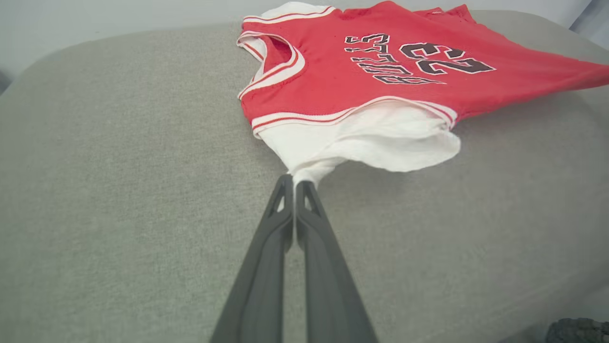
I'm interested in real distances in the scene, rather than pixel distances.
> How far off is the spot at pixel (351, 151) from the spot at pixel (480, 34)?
about 0.369 metres
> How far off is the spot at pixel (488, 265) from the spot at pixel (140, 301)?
about 0.266 metres
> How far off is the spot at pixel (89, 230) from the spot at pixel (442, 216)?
about 0.294 metres
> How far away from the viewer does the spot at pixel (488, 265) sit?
about 0.184 metres
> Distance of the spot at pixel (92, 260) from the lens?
about 0.168 metres
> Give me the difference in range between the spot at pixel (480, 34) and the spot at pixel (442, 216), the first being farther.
about 0.156 metres
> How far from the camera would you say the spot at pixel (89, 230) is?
about 0.179 metres
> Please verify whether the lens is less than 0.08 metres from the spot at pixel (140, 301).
no
